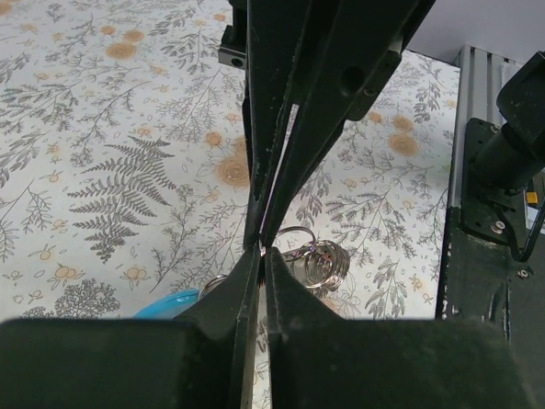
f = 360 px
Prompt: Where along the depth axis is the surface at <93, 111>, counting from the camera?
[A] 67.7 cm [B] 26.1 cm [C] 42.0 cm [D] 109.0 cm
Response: C

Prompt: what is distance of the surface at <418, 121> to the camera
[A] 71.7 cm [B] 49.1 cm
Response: B

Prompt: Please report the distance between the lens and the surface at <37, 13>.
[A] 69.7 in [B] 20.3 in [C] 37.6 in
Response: B

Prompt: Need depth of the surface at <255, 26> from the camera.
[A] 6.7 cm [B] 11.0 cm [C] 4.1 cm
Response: B

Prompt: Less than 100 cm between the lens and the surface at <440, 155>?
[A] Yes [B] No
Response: A

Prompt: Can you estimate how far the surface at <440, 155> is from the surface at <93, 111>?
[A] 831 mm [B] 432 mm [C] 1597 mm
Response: B

